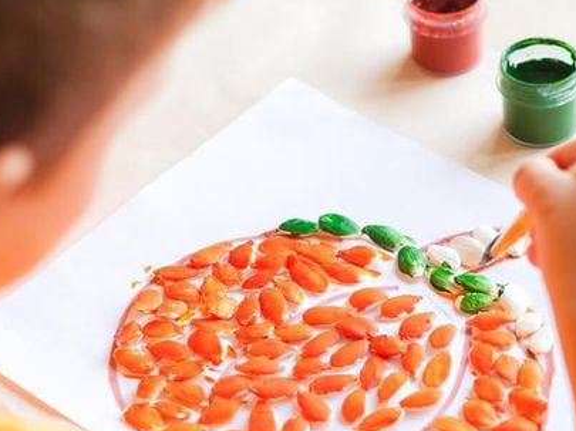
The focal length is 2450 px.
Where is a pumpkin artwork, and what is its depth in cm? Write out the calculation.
Pixel: (337, 374)
Opposite edges: (114, 349), (546, 401)
Apparent span = √((546 - 114)² + (401 - 349)²) = 435 px
Physical span ≈ 15.8 cm
Depth = focal length × physical span / apparent span = 2450 × 15.8 / 435 = 89.0 cm
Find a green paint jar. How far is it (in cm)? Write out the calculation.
Pixel: (539, 91)
Opposite edges: (539, 39), (541, 147)
Apparent span = √((541 - 539)² + (147 - 39)²) = 108 px
Physical span ≈ 4.3 cm
Depth = focal length × physical span / apparent span = 2450 × 4.3 / 108 = 97.5 cm
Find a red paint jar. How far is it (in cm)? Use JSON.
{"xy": [445, 22], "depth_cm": 100.2}
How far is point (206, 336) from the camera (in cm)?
89.9
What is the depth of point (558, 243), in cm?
81.1
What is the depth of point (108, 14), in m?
0.651
